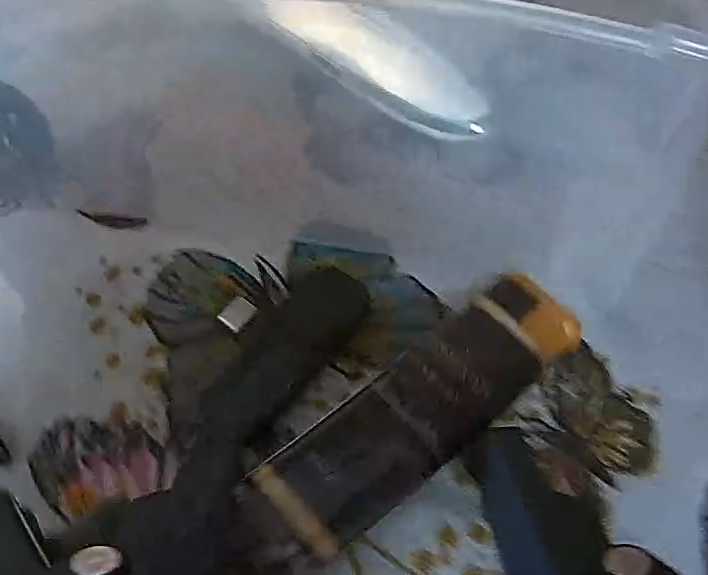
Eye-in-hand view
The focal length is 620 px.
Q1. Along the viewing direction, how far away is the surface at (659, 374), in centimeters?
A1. 13.1 cm

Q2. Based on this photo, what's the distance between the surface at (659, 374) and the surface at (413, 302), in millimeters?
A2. 61 mm

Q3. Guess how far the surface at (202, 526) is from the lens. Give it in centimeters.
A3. 8.5 cm

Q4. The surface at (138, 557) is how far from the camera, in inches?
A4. 3.0 in

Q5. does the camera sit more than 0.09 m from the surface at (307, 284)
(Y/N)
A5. Y

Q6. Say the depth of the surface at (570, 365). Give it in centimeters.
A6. 13.4 cm

